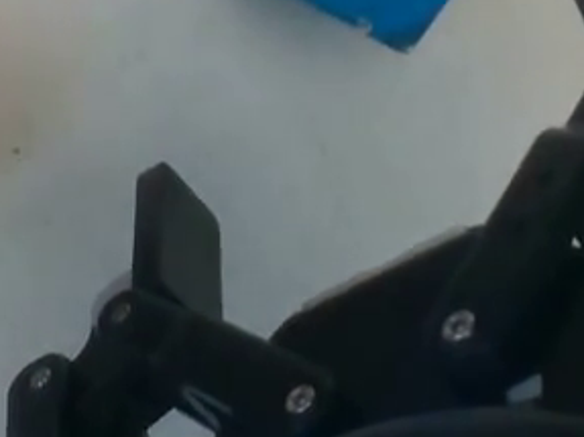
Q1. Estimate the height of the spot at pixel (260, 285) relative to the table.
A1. 0mm

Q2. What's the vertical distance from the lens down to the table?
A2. 335mm

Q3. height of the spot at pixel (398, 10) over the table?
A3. 50mm

